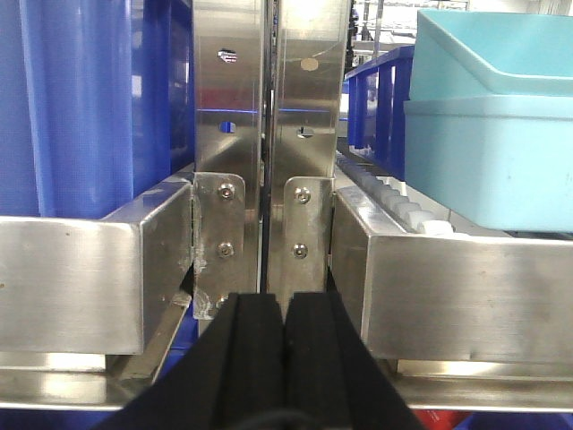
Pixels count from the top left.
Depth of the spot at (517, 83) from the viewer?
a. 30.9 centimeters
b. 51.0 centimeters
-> a
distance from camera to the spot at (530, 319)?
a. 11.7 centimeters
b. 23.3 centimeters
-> b
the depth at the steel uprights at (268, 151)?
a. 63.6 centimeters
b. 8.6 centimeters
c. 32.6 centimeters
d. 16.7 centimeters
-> c
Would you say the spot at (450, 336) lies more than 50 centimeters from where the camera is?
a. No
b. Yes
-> a
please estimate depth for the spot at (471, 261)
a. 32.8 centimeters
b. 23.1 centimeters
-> b
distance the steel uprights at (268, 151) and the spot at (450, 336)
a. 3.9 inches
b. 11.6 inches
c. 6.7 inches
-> c
